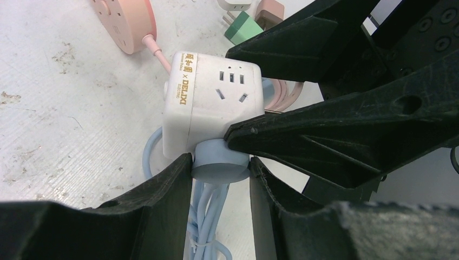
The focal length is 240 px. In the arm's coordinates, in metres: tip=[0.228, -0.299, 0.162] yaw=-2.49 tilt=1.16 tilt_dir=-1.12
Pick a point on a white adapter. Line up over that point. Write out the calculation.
White adapter: at (214, 89)
Spot straight below the gripper: (220, 159)
Gap right in the picture ≈ -0.013 m
Gap up in the picture ≈ 0.038 m
Picture right, in the arm's axes = (cos(yaw), sin(yaw)) = (cos(-2.49), sin(-2.49)) = (-0.795, -0.606)
Picture up, in the arm's axes = (-sin(yaw), cos(yaw)) = (0.606, -0.795)
Move = gap right * picture right + gap up * picture up = -0.013 * (-0.795, -0.606) + 0.038 * (0.606, -0.795) = (0.033, -0.022) m
Target = tip + move = (0.228, -0.299) + (0.033, -0.022) = (0.261, -0.321) m
Distance to move = sqrt(0.033^2 + (-0.022)^2) = 0.040 m
Already lined up (within 0.02 m)? 0.040 >= 0.02, so no
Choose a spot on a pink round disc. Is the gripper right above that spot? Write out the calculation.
Pink round disc: at (126, 16)
Spot straight below the gripper: (220, 159)
Gap right in the picture ≈ -0.068 m
Gap up in the picture ≈ 0.136 m
Picture right, in the arm's axes = (cos(yaw), sin(yaw)) = (cos(-2.49), sin(-2.49)) = (-0.795, -0.606)
Picture up, in the arm's axes = (-sin(yaw), cos(yaw)) = (0.606, -0.795)
Move = gap right * picture right + gap up * picture up = -0.068 * (-0.795, -0.606) + 0.136 * (0.606, -0.795) = (0.136, -0.067) m
Target = tip + move = (0.228, -0.299) + (0.136, -0.067) = (0.364, -0.366) m
Distance to move = sqrt(0.136^2 + (-0.067)^2) = 0.152 m
Lined up (within 0.02 m)? 0.152 >= 0.02, so no
